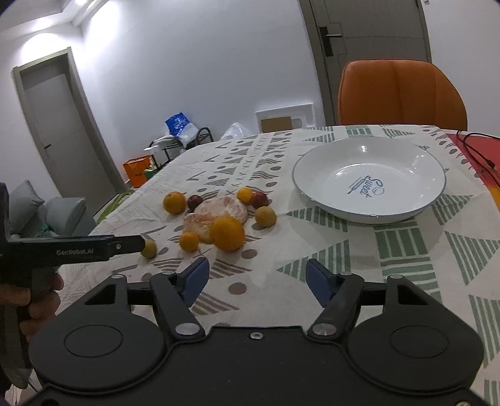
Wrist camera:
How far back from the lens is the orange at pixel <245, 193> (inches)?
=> 13.0 inches.
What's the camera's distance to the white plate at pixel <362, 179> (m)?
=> 0.310 metres.
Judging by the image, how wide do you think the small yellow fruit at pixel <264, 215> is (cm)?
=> 2.5 centimetres.
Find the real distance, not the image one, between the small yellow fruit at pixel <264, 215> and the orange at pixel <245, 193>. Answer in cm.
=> 6.3 centimetres.
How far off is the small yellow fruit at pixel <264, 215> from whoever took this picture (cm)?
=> 28.1 centimetres.
